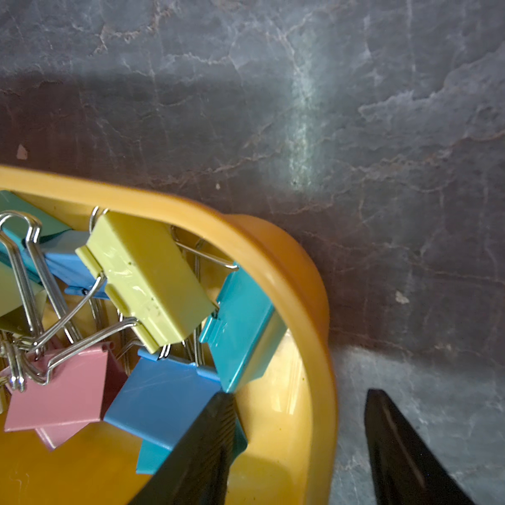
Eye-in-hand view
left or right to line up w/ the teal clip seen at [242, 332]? left
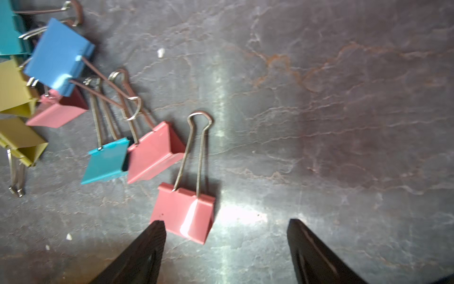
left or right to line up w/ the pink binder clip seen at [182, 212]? left
